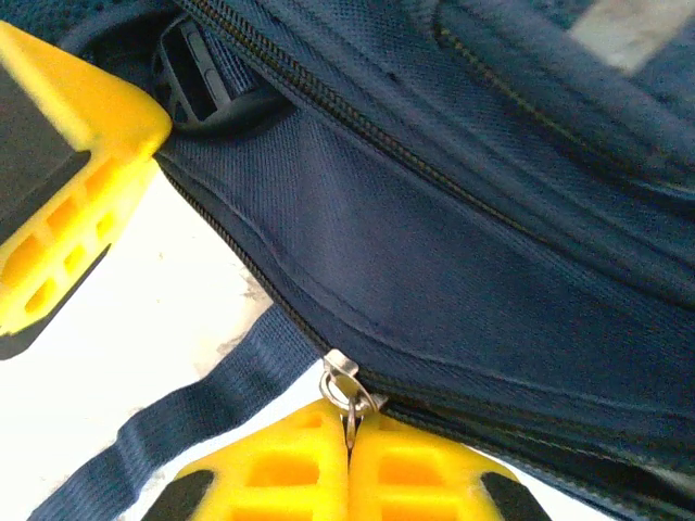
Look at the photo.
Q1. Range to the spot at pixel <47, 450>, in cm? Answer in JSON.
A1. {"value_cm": 17.0}

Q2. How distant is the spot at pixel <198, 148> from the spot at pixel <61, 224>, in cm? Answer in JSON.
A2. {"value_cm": 4.1}

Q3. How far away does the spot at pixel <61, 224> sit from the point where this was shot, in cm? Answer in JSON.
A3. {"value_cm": 8.4}

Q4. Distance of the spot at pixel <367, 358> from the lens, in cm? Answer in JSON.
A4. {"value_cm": 9.6}

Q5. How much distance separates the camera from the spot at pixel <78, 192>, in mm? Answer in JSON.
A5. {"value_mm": 85}

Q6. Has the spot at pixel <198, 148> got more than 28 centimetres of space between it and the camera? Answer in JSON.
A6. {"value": false}

